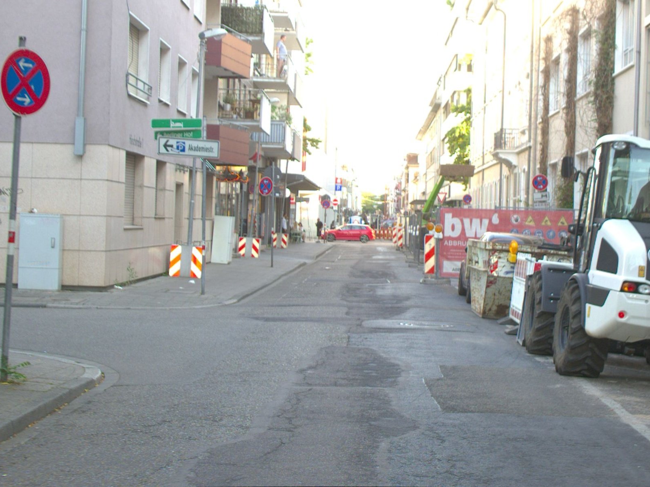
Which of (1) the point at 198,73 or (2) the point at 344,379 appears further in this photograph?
(1) the point at 198,73

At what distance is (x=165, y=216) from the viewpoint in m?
33.8

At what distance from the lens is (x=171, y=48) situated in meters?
31.9

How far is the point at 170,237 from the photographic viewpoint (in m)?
32.8

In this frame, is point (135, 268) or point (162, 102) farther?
point (162, 102)

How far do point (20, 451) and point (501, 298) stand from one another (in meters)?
13.1

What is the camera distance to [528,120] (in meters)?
64.9

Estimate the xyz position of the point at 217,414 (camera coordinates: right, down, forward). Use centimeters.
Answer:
(-91, 146, 1188)

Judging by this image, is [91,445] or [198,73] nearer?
[91,445]

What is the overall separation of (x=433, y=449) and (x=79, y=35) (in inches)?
701

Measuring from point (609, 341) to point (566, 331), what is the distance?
8.37 ft

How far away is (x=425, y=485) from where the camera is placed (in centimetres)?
889

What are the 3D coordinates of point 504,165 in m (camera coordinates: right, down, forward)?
(9.87, -4.27, 76.45)

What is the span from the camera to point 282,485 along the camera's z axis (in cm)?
867

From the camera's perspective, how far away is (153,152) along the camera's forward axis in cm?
3013

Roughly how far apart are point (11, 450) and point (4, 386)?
3262 mm

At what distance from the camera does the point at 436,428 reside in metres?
11.4

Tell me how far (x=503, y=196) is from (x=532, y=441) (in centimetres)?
6569

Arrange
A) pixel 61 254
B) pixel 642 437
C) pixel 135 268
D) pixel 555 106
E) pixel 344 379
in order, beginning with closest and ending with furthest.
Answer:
pixel 642 437 → pixel 344 379 → pixel 61 254 → pixel 135 268 → pixel 555 106

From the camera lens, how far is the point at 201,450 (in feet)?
32.4

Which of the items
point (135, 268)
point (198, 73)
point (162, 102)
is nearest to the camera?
point (135, 268)

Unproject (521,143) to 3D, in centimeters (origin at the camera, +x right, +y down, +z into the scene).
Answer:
(970, -494, 6890)

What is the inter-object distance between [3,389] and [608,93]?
28612 mm
